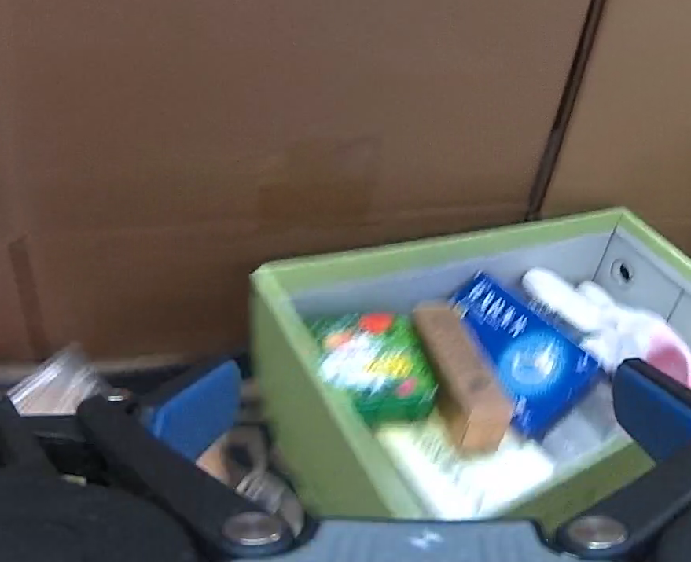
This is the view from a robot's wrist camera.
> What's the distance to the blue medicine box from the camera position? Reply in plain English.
That's 30.3 centimeters.
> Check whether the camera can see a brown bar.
Yep
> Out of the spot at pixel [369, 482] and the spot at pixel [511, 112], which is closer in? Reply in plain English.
The spot at pixel [369, 482] is closer to the camera.
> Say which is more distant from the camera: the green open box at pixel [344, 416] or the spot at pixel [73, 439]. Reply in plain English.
I'd go with the green open box at pixel [344, 416].
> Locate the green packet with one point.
[376, 365]
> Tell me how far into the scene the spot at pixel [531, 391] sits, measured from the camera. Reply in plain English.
About 28.9 centimeters.
